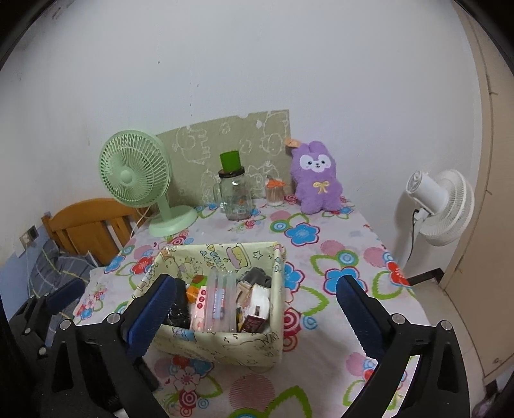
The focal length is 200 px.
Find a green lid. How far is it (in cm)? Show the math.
Location: (231, 163)
Edges: (228, 151), (232, 171)
Size in the image = √((232 - 228)² + (171 - 151)²) = 20 px
Real size ≈ 5.3 cm
Distance from the camera = focal length × real size / size in the image = 200 × 5.3 / 20 = 53.0 cm
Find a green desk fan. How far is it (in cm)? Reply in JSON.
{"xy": [134, 164], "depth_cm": 38.8}
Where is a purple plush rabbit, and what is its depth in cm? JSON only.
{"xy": [313, 167], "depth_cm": 51.1}
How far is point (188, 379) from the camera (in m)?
0.19
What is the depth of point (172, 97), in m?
0.50
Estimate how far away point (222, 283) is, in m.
0.27
